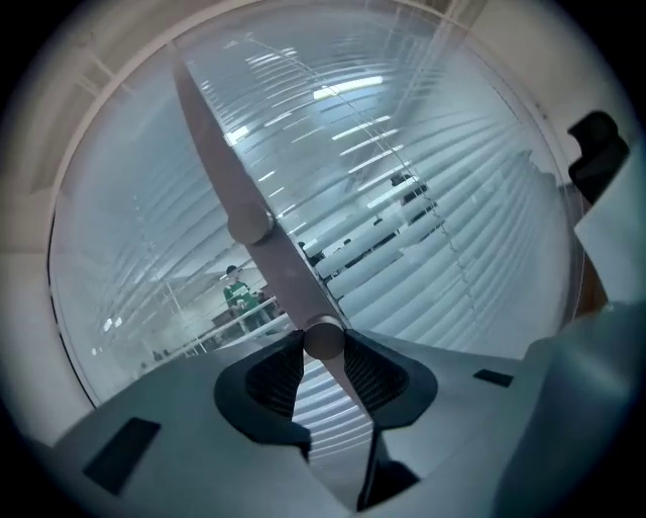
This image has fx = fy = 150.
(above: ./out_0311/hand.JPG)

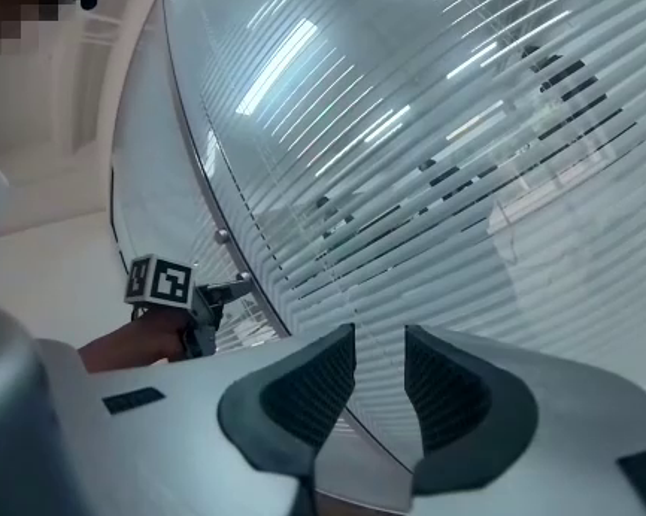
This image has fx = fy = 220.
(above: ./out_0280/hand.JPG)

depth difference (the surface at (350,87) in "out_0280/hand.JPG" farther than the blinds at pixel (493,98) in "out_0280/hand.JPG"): 3.0 inches
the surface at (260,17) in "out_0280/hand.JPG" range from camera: 9.5 inches
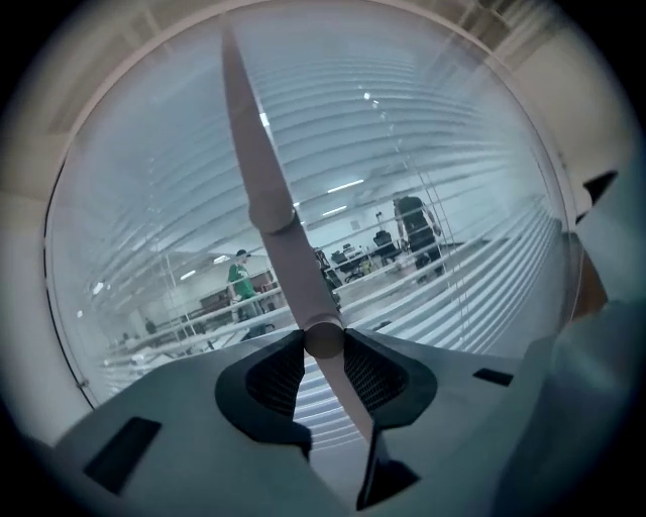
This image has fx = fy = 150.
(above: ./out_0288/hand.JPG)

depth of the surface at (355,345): 3.1 inches
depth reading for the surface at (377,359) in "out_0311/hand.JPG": 2.5 inches
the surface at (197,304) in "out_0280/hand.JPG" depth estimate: 12.4 inches
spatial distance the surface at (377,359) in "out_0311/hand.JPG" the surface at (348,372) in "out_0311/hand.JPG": 1.7 inches
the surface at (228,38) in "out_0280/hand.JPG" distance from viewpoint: 11.5 inches
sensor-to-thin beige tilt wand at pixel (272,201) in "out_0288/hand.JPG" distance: 3.6 inches
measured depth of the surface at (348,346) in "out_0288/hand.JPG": 3.4 inches
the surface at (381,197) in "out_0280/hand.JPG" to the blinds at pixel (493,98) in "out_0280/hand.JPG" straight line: 6.2 inches
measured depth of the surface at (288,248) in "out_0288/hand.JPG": 3.9 inches
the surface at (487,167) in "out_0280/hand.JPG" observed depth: 6.4 inches
